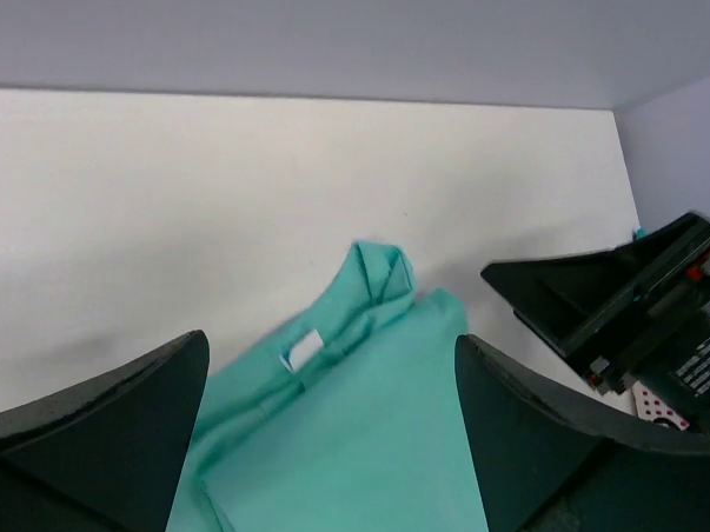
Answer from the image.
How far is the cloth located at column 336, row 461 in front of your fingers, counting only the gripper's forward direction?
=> 13 millimetres
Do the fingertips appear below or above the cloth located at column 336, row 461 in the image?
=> above
